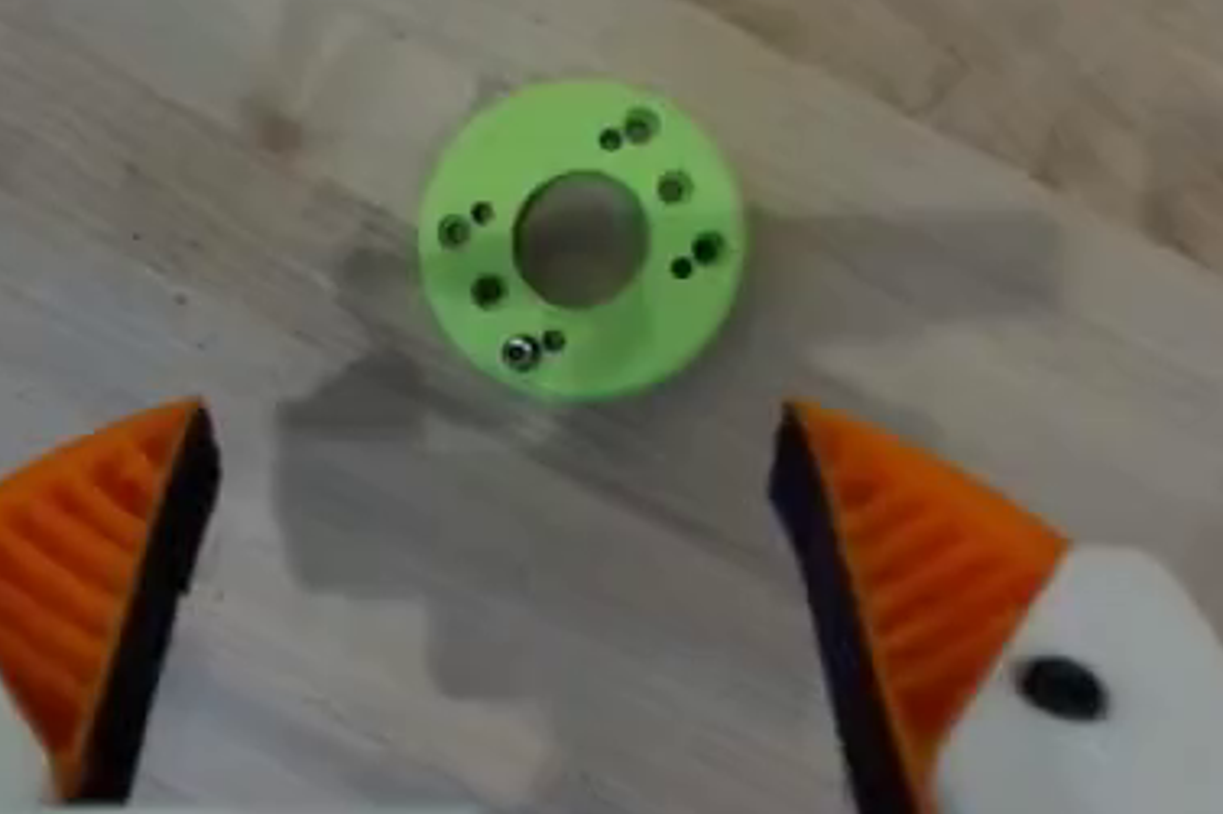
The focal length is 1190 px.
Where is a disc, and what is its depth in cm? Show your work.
Location: (579, 238)
Opposite edges: (420, 241), (744, 241)
Span in pixels = 744 - 420 = 324 px
True span ~ 9.0 cm
Distance = focal length * true span / span in pixels = 1190 * 9.0 / 324 = 33.1 cm
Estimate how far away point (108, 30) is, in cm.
34.7
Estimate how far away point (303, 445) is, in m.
0.351
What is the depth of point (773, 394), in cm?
34.9
